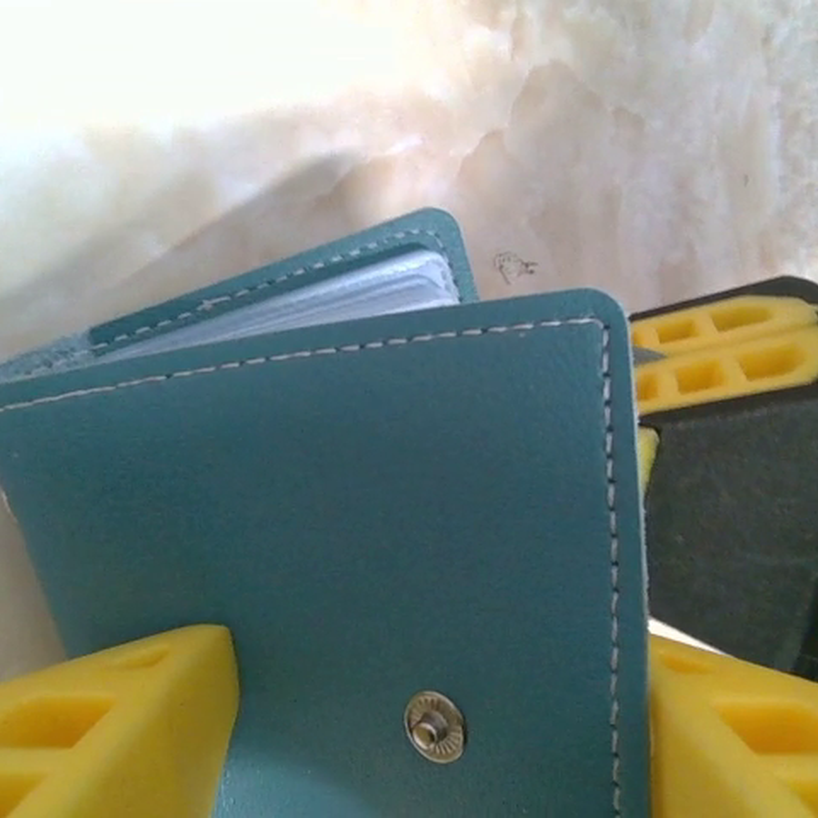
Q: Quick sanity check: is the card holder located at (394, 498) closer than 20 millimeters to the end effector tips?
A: nope
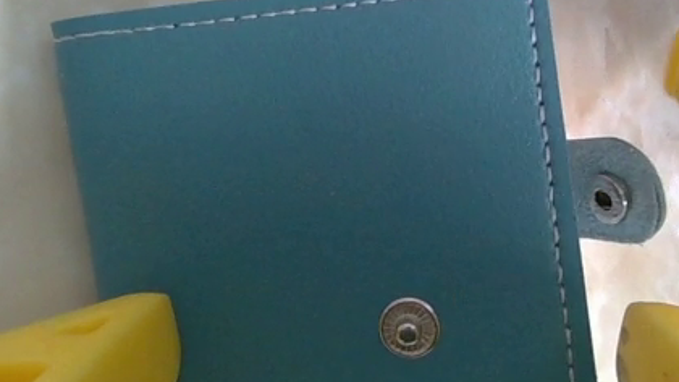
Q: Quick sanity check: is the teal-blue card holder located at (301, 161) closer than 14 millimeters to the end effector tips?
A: nope
